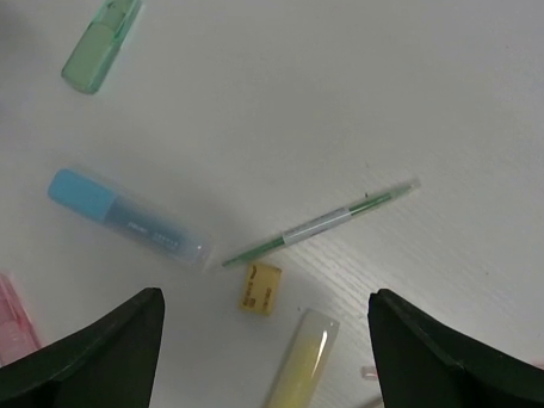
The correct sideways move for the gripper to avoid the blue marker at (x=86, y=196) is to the right.
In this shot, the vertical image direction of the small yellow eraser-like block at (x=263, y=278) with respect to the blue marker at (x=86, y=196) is down.
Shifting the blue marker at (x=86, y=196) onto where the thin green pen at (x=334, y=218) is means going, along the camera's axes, 168 mm right, 15 mm down and 1 mm forward.
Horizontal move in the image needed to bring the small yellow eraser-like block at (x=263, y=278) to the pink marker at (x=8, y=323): left.
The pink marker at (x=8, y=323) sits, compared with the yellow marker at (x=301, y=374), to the left in the photo.
